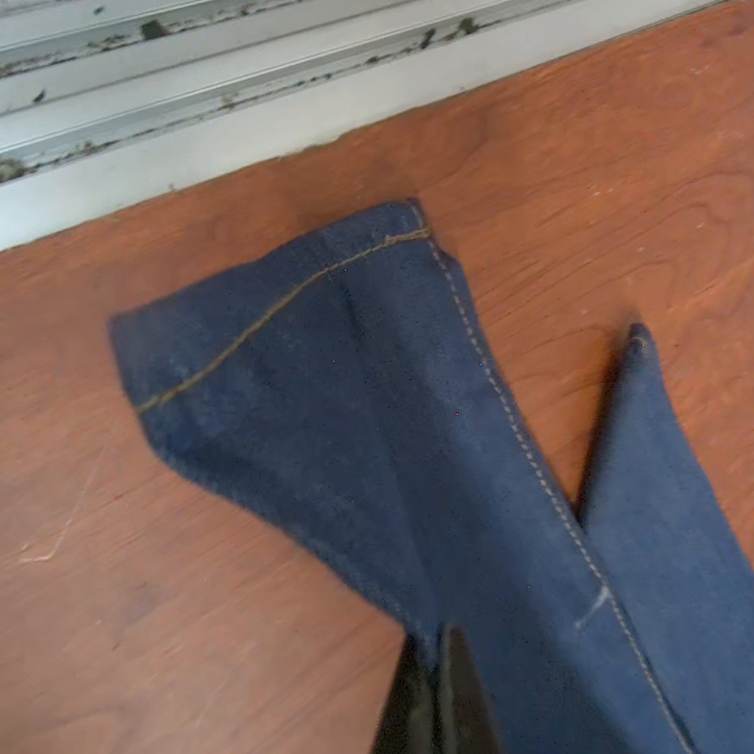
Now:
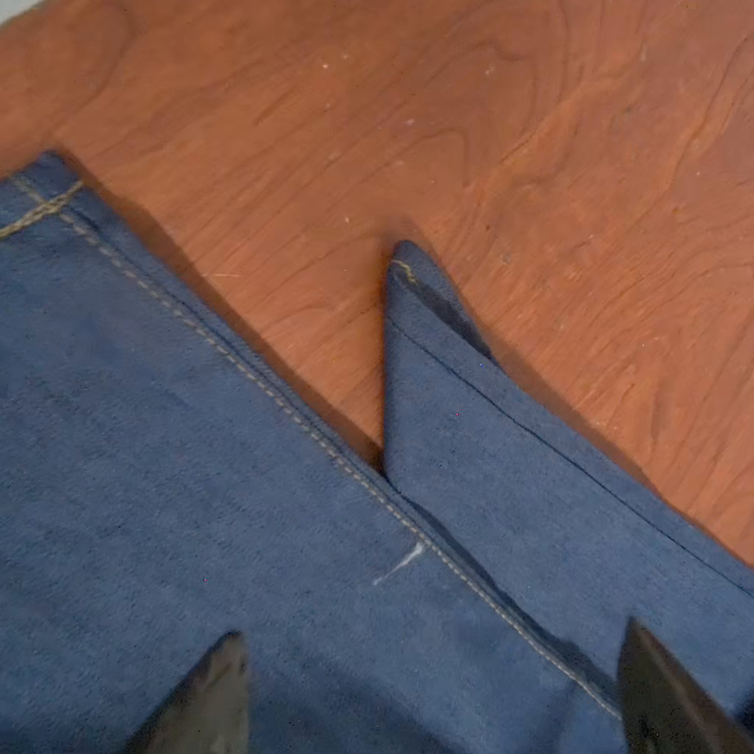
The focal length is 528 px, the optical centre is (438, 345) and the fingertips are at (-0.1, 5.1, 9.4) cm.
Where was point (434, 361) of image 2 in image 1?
[650, 427]
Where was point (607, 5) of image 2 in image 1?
out of view
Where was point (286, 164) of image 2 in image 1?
[554, 258]
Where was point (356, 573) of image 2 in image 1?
[558, 610]
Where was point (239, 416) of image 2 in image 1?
[494, 443]
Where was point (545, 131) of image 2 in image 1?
[728, 280]
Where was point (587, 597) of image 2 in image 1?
[699, 683]
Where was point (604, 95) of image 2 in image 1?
out of view
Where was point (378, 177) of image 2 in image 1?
[612, 285]
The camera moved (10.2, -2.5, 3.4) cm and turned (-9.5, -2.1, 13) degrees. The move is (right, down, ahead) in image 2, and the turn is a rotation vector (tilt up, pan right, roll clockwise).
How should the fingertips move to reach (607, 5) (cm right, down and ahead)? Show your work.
Match in image 1: out of view, so can't triangulate
Depth ≈ 23.9 cm
Right of the camera ≈ 7.7 cm
Down from the camera ≈ -14.4 cm
Offset = (right, down, depth) − fingertips = (7.7, -14.4, 23.9) − (-0.1, 5.1, 9.4) = (7.8, -19.5, 14.5) cm
Is that point where the fingertips would close? no
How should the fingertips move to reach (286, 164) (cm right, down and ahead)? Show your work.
Match in image 1: (554, 258)
Lens distortion: small
With the camera's turn undone = (554, 258) rotated by (9.5, 2.1, -13) degrees = (546, 136)
Shift in x = 546 − 286 = 260 px
Pixels from centre = 546 − 438 = 108 px
Depth = (focal length × move right − pixels from centre × move ahead) ÷ shift = (528 × 10.2 − 108 × 3.4) ÷ 260 = (5385.6 − 367.2) ÷ 260 = 5018.4 ÷ 260 = 19.3 cm
Right of the camera ≈ -5.6 cm
Down from the camera ≈ -6.2 cm
Offset = (right, down, depth) − fingertips = (-5.6, -6.2, 19.3) − (-0.1, 5.1, 9.4) = (-5.5, -11.3, 9.9) cm
Is that point where the fingertips would close? no
